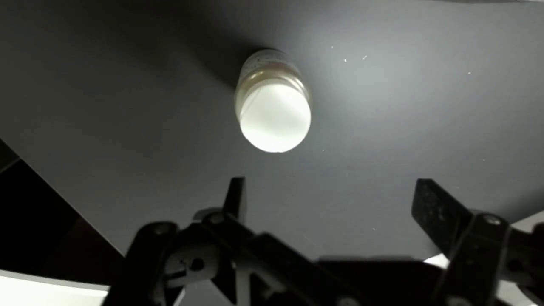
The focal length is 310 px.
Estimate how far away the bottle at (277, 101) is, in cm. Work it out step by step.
Actual span ≈ 4.5 cm
Edges: (235, 101), (310, 101)
Apparent span = 310 − 235 = 75 px
Depth = focal length × actual span / apparent span = 310 × 4.5 / 75 = 18.6 cm
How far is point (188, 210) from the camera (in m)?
0.325
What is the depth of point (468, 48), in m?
0.267
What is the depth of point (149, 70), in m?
0.261
